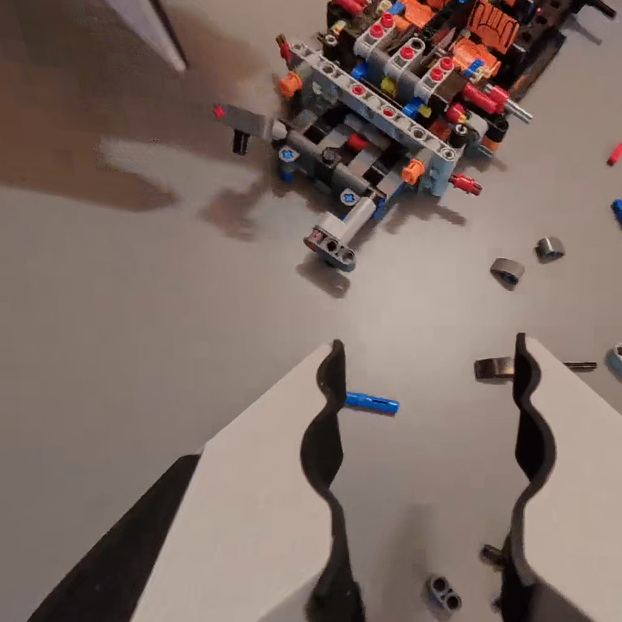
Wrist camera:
(1) Does the blue pin @ (373, 403) or the spot at pixel (452, 52) sit farther from the camera? Reply in plain English.
Solution: Of the blue pin @ (373, 403) and the spot at pixel (452, 52), the more remote from the camera is the spot at pixel (452, 52).
(2) Estimate the distance from the camera to the spot at pixel (473, 184). Reply in plain English.
Solution: Relative to the camera, the spot at pixel (473, 184) sits at a depth of 23.6 cm.
(3) Depth estimate for the spot at pixel (360, 408), please. Reply in plain English.
Solution: Seen from the camera, the spot at pixel (360, 408) lies at a depth of 21.2 cm.
